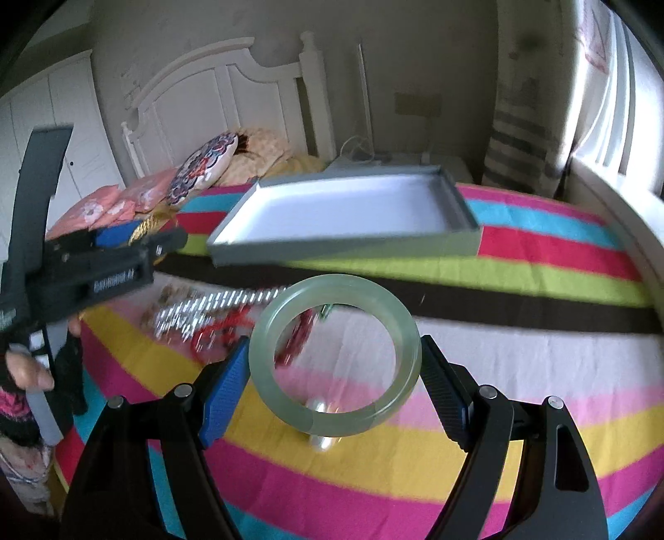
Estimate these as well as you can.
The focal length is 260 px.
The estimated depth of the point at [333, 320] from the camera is 20.2 centimeters.
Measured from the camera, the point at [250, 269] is 26.5 centimeters away.
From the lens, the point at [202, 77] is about 83.8 centimeters away.
